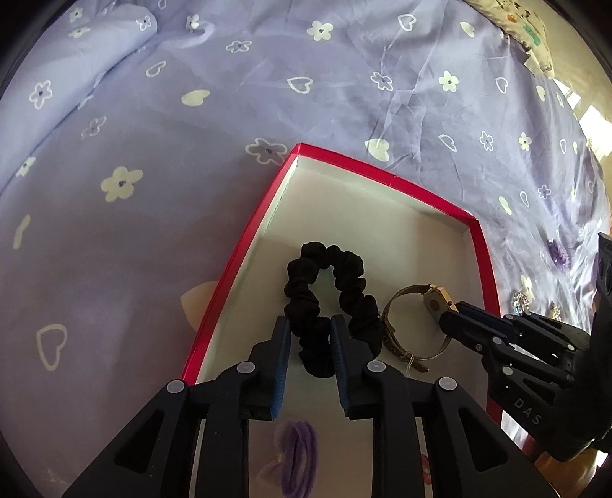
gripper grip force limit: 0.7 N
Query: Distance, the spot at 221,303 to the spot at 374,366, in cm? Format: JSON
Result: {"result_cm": 8.8}
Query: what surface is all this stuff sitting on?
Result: A purple-grey sheet with flowers and hearts
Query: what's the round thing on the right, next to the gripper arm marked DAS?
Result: It's a wristwatch with a gold-coloured case and a thin band.
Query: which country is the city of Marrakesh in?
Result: Marrakesh is in Morocco.
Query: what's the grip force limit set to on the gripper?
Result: The gripper's grip force limit is 0.7 N.
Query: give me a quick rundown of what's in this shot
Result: Black gripper jaws are around a black scrunchie in a shallow white box with a red rim, with a wristwatch and a purple band also in the box.
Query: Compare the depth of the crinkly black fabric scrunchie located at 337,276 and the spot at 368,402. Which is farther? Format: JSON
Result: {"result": "crinkly black fabric scrunchie located at 337,276"}
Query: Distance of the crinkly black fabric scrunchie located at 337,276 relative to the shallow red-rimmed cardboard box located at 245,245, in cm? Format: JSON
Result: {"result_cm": 6.3}
